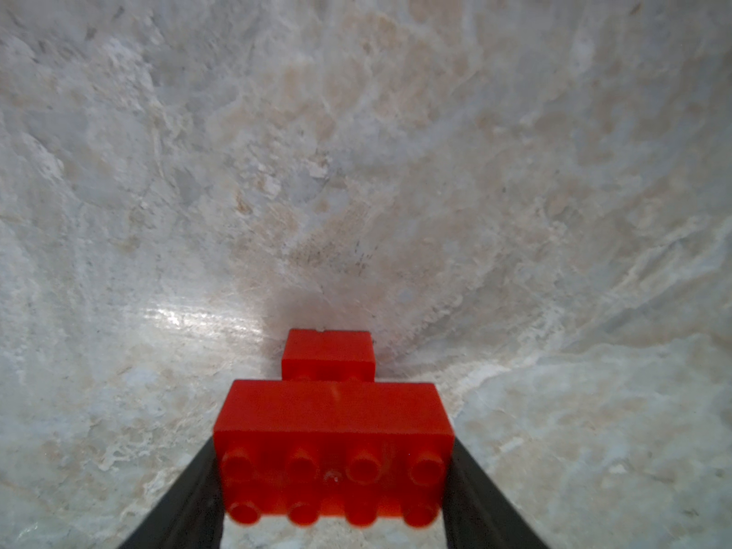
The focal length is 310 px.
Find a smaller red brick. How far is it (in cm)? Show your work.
Location: (326, 353)
Endpoints: (283, 354), (374, 356)
Span in pixels = sqrt((374 - 283)**2 + (356 - 354)**2) = 91 px
Physical span ~ 3.1 cm
Distance from the camera = focal length * physical span / span in pixels = 310 * 3.1 / 91 = 10.6 cm
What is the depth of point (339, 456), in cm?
8.3
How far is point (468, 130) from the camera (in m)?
0.099
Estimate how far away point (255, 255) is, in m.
0.111
